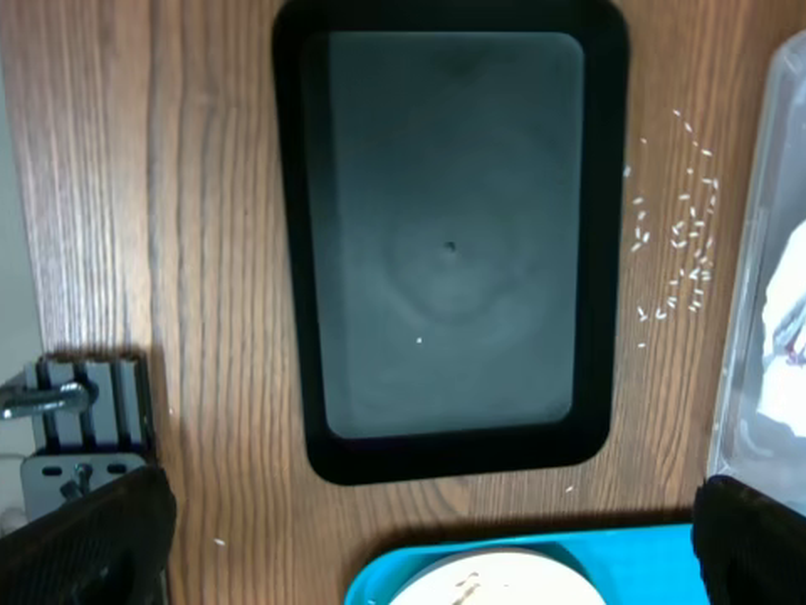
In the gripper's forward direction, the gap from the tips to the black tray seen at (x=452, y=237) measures 25.0 centimeters.
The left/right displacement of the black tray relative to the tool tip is 0.9 centimeters to the right.
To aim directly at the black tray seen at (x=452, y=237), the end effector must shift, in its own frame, down.
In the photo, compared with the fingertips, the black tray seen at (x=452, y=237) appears higher.
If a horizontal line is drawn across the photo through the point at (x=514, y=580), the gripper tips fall above it.
